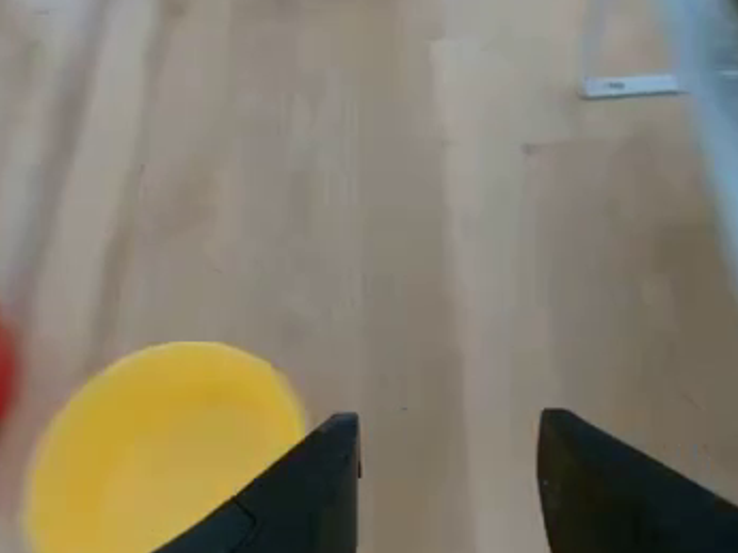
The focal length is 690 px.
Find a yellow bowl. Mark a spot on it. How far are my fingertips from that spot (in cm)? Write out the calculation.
Where the fingertips would meet: pixel (443, 439), depth ~ 10.9 cm
Yellow bowl: pixel (150, 455), depth ~ 32.8 cm
Forward = object depth - fingertip depth = 32.8 - 10.9 = 21.9 cm
Right of the fingertips ~ -11.8 cm
Down from the fingertips ~ 4.5 cm
Total distance = sqrt(forward**2 + right**2 + down**2) = sqrt(21.9**2 + (-11.8)**2 + 4.5**2) = 25.3 cm
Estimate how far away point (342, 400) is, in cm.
34.0
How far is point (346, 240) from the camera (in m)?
0.390
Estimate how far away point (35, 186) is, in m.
0.434
